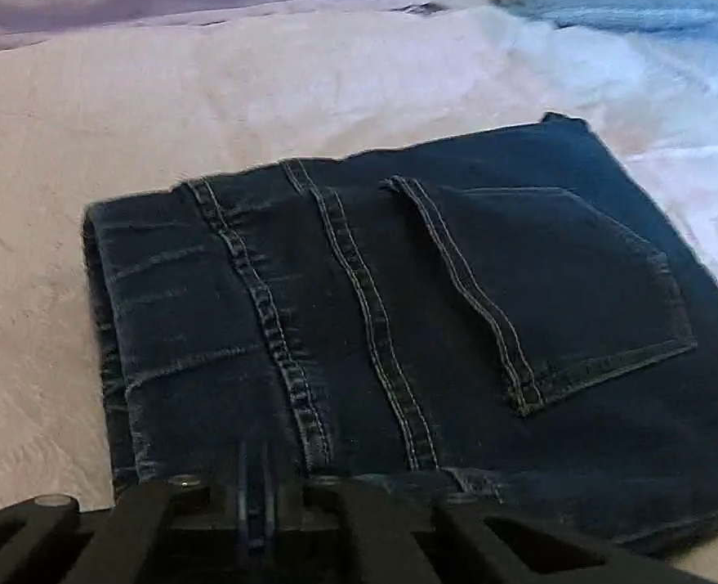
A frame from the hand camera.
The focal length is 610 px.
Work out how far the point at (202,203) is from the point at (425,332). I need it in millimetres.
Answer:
103 millimetres
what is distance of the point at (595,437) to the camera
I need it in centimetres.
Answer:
19.3 centimetres
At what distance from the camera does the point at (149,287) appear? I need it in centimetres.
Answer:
20.5 centimetres
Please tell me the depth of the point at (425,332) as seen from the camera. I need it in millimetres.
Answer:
211 millimetres
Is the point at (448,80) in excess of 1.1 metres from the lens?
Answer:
No
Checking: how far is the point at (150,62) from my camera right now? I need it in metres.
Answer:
0.511 metres
